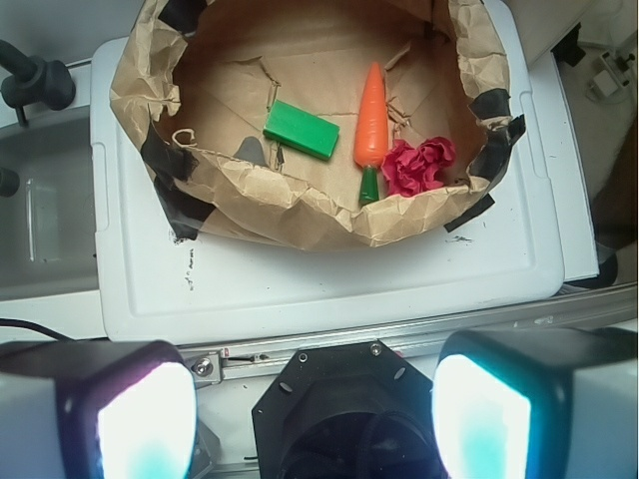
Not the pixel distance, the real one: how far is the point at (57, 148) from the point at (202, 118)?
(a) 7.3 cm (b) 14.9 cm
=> (b) 14.9 cm
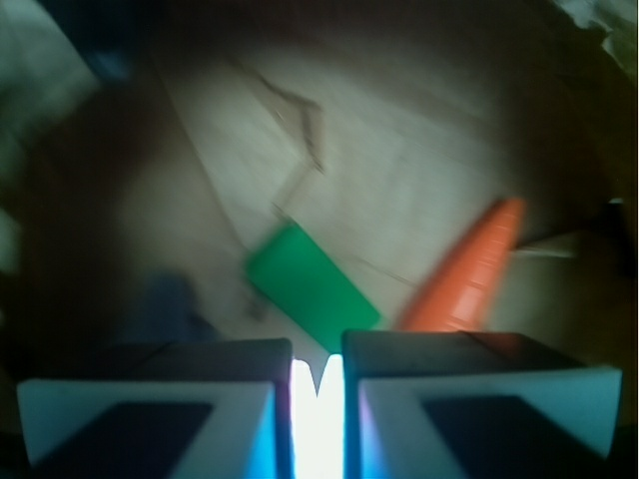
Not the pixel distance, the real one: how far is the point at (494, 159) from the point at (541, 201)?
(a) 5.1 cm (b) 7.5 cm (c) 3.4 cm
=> (c) 3.4 cm
